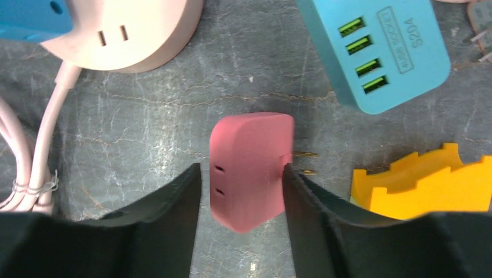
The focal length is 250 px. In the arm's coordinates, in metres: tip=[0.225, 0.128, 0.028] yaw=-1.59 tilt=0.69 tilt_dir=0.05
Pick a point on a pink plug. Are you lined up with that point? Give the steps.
Pink plug: at (249, 168)
Spot straight below the gripper: (242, 167)
Error right in the image ≈ 0.006 m
Error up in the image ≈ 0.006 m
Image right, in the arm's axes = (cos(yaw), sin(yaw)) = (cos(-1.59), sin(-1.59)) = (-0.019, -1.000)
Image up, in the arm's axes = (-sin(yaw), cos(yaw)) = (1.000, -0.019)
Move = error right · image right + error up · image up = 0.006 · (-0.019, -1.000) + 0.006 · (1.000, -0.019) = (0.006, -0.006) m
Target = tip + move = (0.225, 0.128) + (0.006, -0.006) = (0.231, 0.122) m
Distance to move = √(0.006² + (-0.006)²) = 0.008 m
Lined up (within 0.02 m)? 0.008 < 0.02, so yes
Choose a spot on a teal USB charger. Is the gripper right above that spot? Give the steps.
Teal USB charger: at (377, 52)
Spot straight below the gripper: (242, 167)
Error right in the image ≈ 0.069 m
Error up in the image ≈ 0.064 m
Image right, in the arm's axes = (cos(yaw), sin(yaw)) = (cos(-1.59), sin(-1.59)) = (-0.019, -1.000)
Image up, in the arm's axes = (-sin(yaw), cos(yaw)) = (1.000, -0.019)
Move = error right · image right + error up · image up = 0.069 · (-0.019, -1.000) + 0.064 · (1.000, -0.019) = (0.063, -0.070) m
Target = tip + move = (0.225, 0.128) + (0.063, -0.070) = (0.288, 0.058) m
Distance to move = √(0.063² + (-0.070)²) = 0.094 m
Lined up (within 0.02 m)? 0.094 ≥ 0.02, so no
